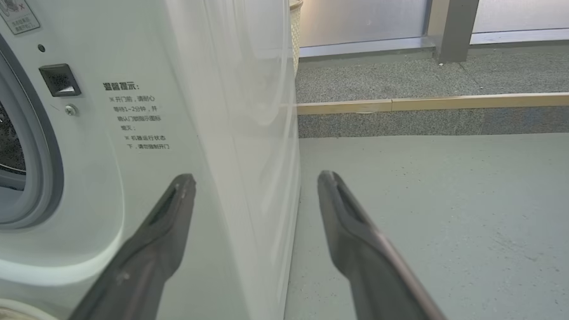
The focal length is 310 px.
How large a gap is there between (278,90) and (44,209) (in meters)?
0.315

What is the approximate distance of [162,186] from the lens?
0.707 ft

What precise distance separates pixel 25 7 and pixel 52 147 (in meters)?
0.113

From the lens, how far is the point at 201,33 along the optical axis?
7.17 inches

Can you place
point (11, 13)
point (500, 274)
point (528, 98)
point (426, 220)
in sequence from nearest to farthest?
point (11, 13) < point (500, 274) < point (426, 220) < point (528, 98)

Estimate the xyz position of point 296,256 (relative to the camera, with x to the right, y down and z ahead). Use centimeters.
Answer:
(2.3, 19.3, 64.9)

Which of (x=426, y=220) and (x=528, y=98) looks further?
(x=528, y=98)

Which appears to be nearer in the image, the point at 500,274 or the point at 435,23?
the point at 500,274

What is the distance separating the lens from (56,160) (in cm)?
24.3

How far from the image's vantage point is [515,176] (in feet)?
2.562

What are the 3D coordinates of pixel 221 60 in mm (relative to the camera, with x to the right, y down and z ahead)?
(-45, -72, 218)

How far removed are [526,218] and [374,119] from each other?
1.335 ft

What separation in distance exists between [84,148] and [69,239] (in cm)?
14.8

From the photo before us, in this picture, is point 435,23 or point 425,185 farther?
point 435,23

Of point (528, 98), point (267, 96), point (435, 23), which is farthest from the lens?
point (435, 23)

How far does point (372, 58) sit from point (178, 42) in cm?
101.0

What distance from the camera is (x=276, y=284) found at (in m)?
0.460

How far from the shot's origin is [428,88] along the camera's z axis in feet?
2.943

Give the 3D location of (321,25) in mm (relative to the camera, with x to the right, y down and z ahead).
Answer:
(129, -472, 1074)

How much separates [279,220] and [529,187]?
2.059 feet

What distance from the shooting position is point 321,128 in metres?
0.936

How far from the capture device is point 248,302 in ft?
1.014

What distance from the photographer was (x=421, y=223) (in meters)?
0.696
